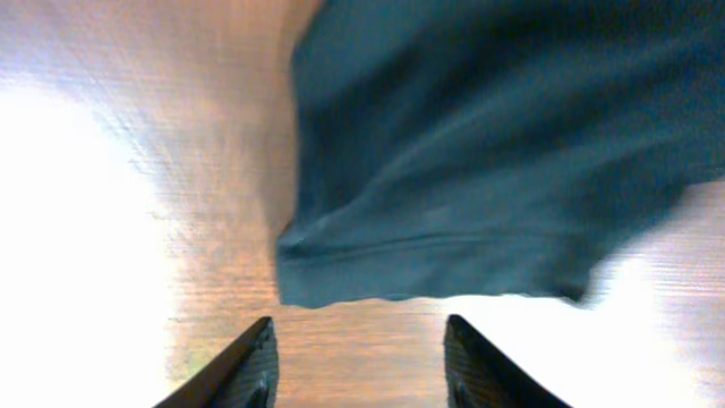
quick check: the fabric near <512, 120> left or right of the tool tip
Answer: right
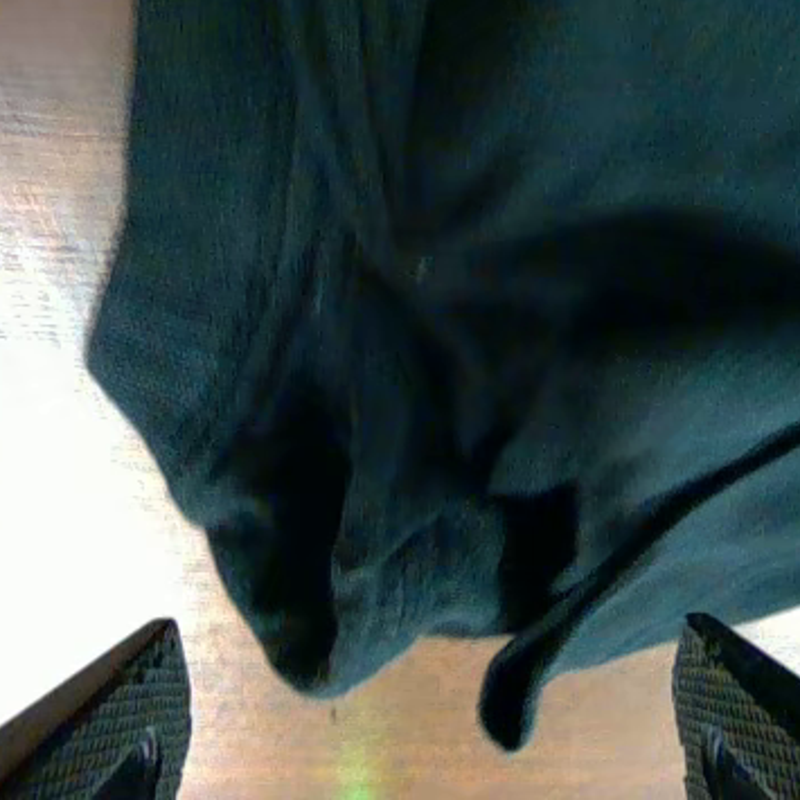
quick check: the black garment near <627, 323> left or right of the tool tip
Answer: right
